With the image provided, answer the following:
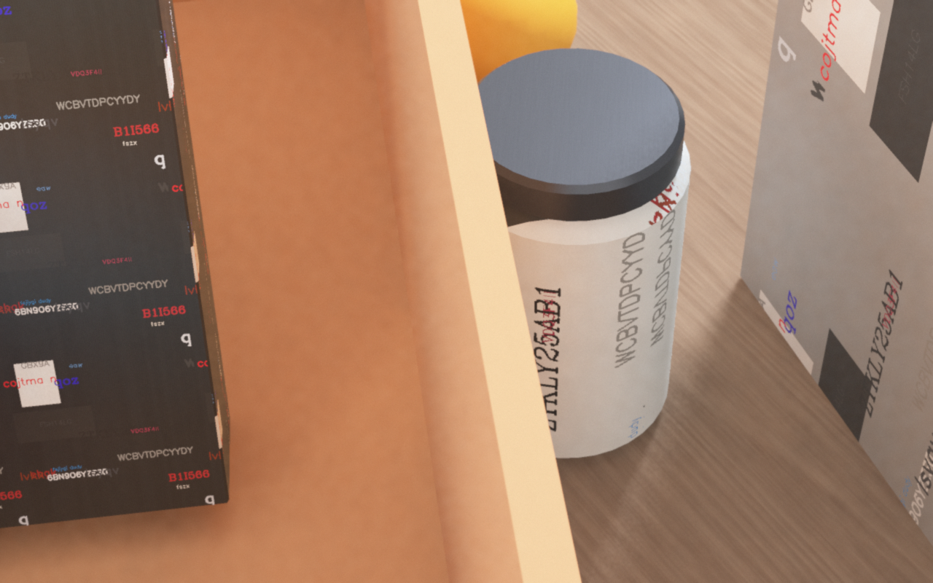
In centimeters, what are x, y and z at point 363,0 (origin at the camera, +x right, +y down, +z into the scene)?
(-4.7, -13.2, 79.1)

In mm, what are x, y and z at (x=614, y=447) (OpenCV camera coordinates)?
(51, 54, 604)

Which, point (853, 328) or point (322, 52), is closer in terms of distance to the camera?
point (853, 328)

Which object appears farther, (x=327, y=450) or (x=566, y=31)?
(x=566, y=31)

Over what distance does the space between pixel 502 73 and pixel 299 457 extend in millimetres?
154

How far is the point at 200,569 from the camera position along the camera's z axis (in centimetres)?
57.6

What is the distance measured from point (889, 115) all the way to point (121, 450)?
0.859 ft

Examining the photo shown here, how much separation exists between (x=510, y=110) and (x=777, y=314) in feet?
0.524

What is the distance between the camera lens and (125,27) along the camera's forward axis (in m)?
0.498

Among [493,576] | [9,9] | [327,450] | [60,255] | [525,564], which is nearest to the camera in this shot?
[525,564]

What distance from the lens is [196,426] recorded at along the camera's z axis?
0.559m

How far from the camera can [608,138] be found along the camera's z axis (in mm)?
532

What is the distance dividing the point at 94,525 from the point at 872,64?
29.5cm

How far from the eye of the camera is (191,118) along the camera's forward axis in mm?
736

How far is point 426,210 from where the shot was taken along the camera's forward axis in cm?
48.7

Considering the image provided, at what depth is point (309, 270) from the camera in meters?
0.672

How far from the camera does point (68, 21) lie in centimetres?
49.5

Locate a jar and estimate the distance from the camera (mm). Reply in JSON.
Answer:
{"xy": [592, 233], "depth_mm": 529}
